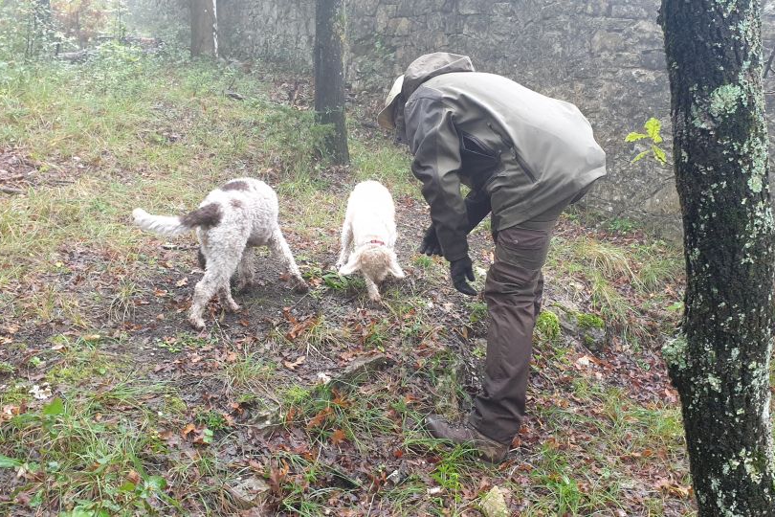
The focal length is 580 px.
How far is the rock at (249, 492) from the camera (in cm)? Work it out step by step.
Edges: (236, 502), (266, 481)
Real span ≈ 20.0 cm
Span in the image = √((266 − 236)² + (502 − 481)²) = 37 px
Distance from the camera = focal length × real span ÷ span in the image = 580 × 20.0 ÷ 37 = 313.5 cm
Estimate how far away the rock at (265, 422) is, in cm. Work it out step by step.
Edges: (248, 421), (281, 421)
Real span ≈ 20.5 cm
Span in the image = 281 − 248 = 33 px
Distance from the camera = focal length × real span ÷ span in the image = 580 × 20.5 ÷ 33 = 360.3 cm
